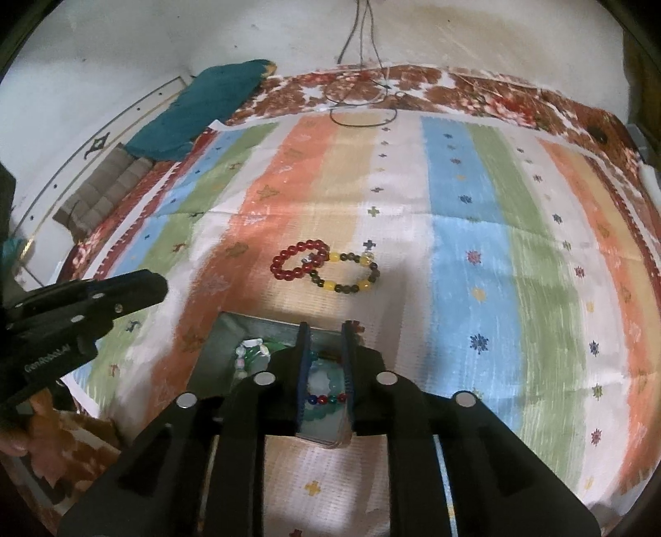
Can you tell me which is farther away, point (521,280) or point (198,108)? point (198,108)
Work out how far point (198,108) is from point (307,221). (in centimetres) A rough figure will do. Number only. 73
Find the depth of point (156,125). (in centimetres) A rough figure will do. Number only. 65
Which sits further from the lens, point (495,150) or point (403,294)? point (495,150)
